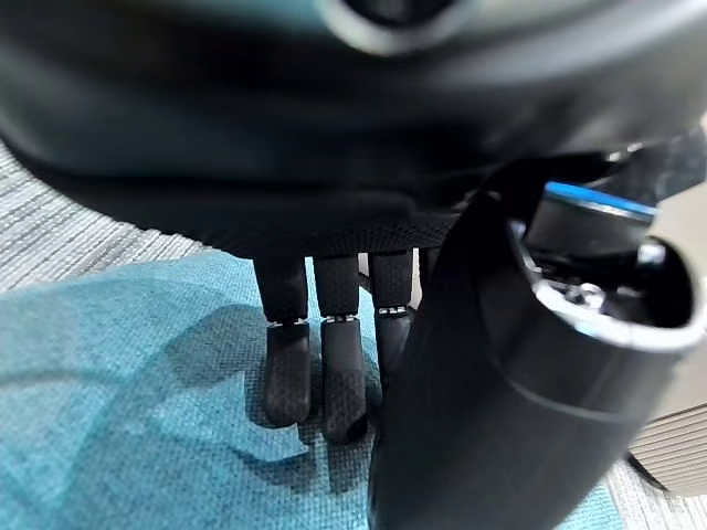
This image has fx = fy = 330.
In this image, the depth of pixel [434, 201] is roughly 7.3 cm.
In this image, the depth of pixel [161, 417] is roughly 13.4 cm.
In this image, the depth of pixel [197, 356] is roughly 15.0 cm.
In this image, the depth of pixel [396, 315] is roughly 13.6 cm.
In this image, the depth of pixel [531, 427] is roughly 6.2 cm.
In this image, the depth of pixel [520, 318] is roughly 5.8 cm.
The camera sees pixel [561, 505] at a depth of 7.1 cm.
